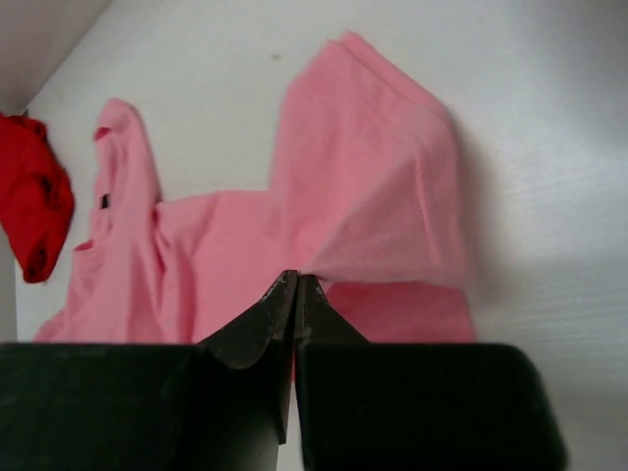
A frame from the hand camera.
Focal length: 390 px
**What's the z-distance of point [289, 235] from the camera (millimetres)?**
roughly 260 millimetres

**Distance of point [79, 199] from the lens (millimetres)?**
roughly 557 millimetres

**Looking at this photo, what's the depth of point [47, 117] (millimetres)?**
roughly 651 millimetres

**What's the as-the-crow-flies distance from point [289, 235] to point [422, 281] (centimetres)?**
roughly 9.3 centimetres

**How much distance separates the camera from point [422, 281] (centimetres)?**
roughly 21.6 centimetres

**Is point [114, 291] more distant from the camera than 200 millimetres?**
yes

